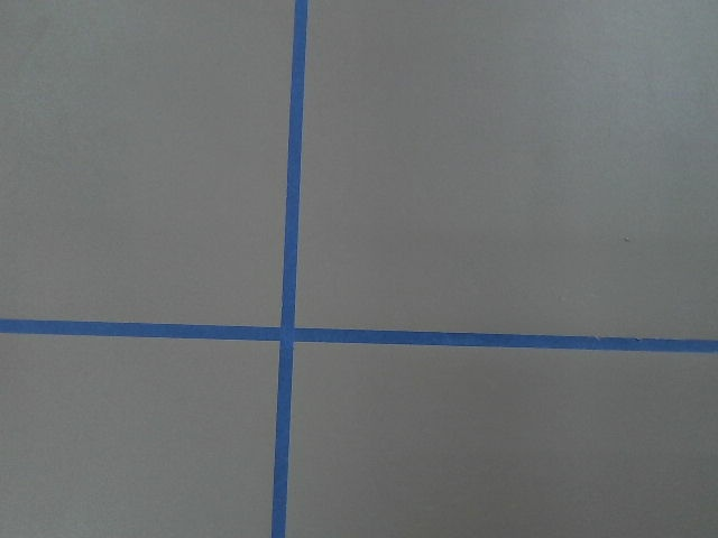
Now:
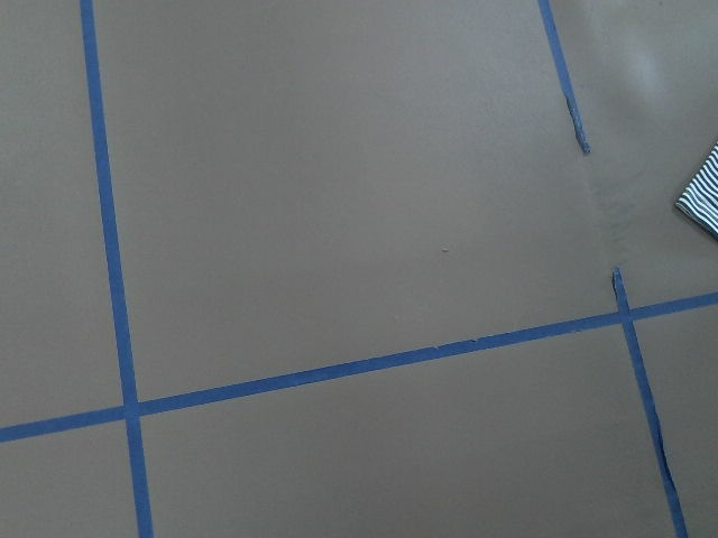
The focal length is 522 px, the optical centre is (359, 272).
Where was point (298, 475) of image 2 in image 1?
[435, 433]
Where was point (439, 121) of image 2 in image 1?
[649, 101]
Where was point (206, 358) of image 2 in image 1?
[367, 298]
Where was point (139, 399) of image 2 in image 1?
[296, 325]
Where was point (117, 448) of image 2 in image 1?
[268, 367]
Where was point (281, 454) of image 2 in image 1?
[421, 408]
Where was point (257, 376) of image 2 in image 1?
[412, 327]
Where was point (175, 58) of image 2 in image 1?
out of view
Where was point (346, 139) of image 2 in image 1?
[547, 101]
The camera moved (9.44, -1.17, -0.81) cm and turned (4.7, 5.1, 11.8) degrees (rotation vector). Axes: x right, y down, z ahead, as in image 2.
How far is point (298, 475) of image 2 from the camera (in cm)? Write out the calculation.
Same point in image 1: (435, 433)
Lens distortion: small
Without the rotation = (435, 433) rotated by (-4.7, -5.1, -11.8) degrees = (426, 464)
Shift in x = 426 - 298 = 128 px
Pixels from centre = 426 - 359 = 67 px
Depth = (focal length * move right - pixels from centre * move ahead) / shift = (522 * 9.44 - 67 * (-0.81)) / 128 = (4927.68 - (-54.27)) / 128 = 4981.95 / 128 = 38.9 cm
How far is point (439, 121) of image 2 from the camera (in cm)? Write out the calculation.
Same point in image 1: (649, 101)
Lens distortion: small
Without the rotation = (649, 101) rotated by (-4.7, -5.1, -11.8) degrees = (551, 106)
Shift in x = 551 - 439 = 112 px
Pixels from centre = 551 - 359 = 192 px
Depth = (focal length * move right - pixels from centre * move ahead) / shift = (522 * 9.44 - 192 * (-0.81)) / 112 = (4927.68 - (-155.52)) / 112 = 5083.2 / 112 = 45.4 cm
